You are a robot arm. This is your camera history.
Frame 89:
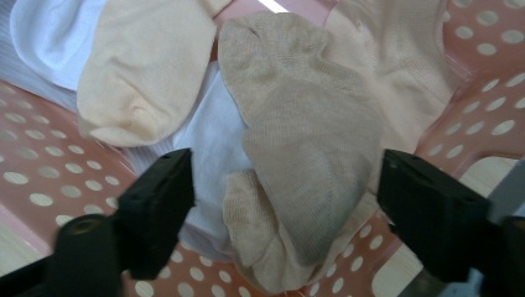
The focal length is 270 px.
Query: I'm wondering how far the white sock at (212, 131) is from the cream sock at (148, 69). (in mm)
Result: Around 53 millimeters, point to point.
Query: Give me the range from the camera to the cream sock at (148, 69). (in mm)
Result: Maybe 159 millimeters.
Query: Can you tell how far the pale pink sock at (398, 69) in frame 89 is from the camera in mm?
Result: It's 161 millimeters away.
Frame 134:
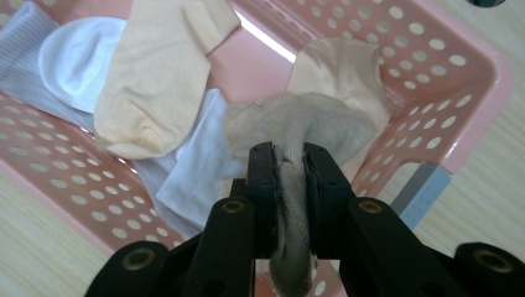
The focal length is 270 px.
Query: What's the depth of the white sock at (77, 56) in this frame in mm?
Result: Close to 211 millimeters.
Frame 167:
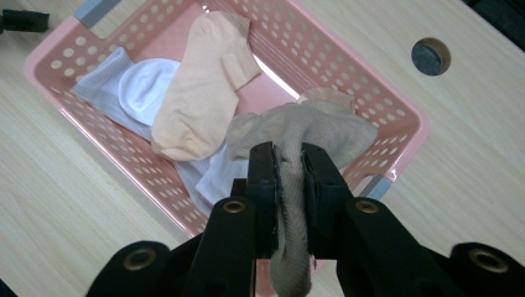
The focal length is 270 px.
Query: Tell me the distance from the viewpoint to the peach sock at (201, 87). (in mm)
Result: The camera is 297 millimeters from the peach sock at (201, 87).
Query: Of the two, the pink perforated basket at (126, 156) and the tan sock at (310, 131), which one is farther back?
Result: That would be the pink perforated basket.
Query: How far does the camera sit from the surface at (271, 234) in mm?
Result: It's 80 millimeters away.
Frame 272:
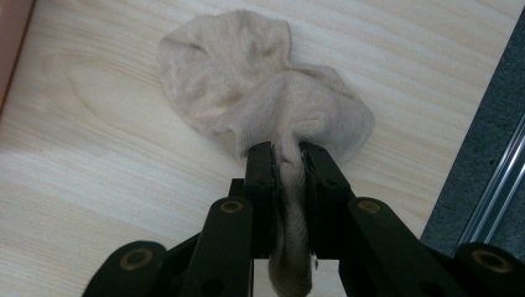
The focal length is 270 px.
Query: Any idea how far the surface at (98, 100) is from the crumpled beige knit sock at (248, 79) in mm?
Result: That's roughly 83 millimeters.
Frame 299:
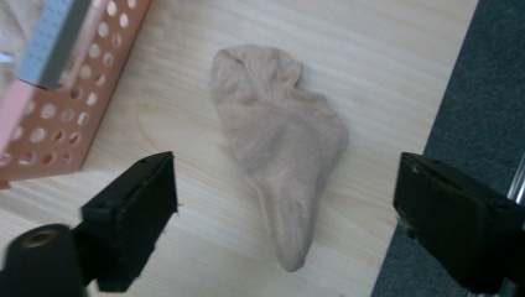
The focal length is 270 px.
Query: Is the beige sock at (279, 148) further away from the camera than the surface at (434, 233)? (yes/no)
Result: Yes
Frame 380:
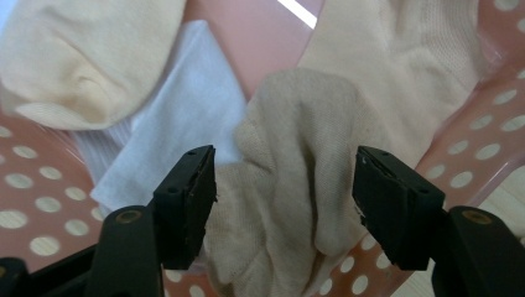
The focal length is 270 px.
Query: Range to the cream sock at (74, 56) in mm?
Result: The camera is 119 millimeters from the cream sock at (74, 56).
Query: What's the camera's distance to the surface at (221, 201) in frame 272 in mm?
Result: It's 76 millimeters away.
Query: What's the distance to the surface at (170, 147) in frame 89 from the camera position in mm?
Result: 158 millimeters from the camera.
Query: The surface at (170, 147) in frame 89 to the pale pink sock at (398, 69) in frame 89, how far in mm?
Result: 144 millimeters
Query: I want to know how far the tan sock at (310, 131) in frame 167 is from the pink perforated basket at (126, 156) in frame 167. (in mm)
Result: About 187 millimeters apart.
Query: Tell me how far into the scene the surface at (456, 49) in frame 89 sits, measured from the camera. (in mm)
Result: It's roughly 158 millimeters from the lens.
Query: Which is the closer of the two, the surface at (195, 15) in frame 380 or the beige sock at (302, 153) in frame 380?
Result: Going with the beige sock at (302, 153) in frame 380.
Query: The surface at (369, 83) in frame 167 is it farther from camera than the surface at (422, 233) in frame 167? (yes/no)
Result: No
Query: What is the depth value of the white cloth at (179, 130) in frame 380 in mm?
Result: The white cloth at (179, 130) in frame 380 sits about 121 millimeters away.
